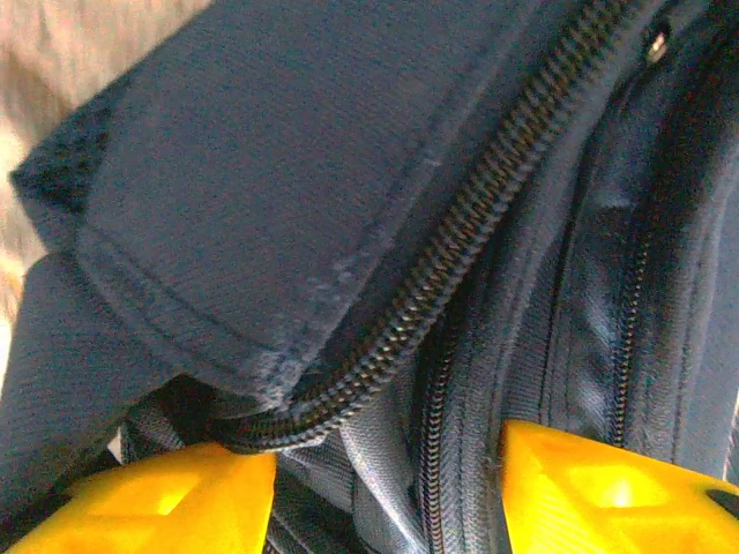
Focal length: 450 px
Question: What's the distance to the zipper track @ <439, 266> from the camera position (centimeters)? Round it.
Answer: 7

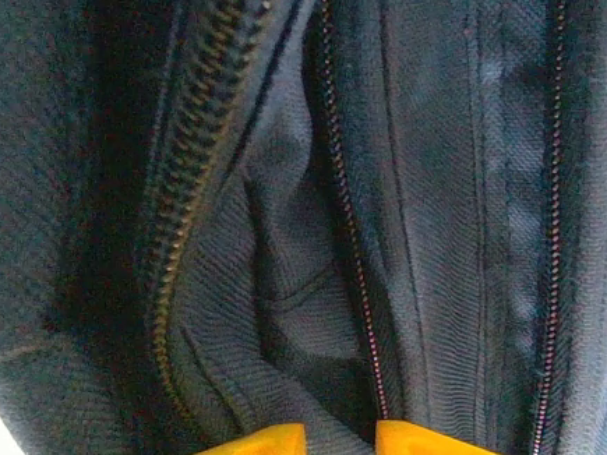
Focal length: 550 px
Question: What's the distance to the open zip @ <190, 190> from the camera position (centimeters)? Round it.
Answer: 8

